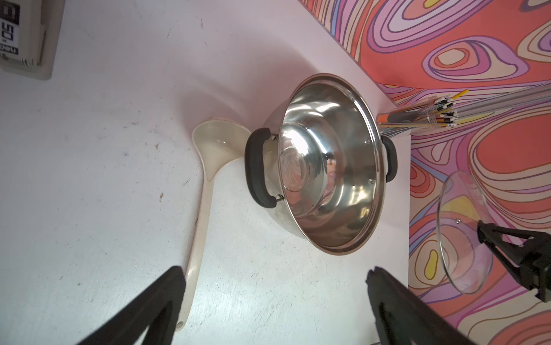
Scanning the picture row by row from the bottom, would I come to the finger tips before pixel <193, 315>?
no
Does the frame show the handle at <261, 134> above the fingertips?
yes
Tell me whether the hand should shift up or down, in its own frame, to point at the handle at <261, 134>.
up
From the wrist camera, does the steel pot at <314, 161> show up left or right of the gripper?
right
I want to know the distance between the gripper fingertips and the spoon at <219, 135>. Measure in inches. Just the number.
9.9
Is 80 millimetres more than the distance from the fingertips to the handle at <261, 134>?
no
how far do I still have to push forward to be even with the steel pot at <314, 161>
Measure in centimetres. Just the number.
32.8
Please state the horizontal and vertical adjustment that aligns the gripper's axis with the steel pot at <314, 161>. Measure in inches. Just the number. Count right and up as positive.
(3.3, -3.5)
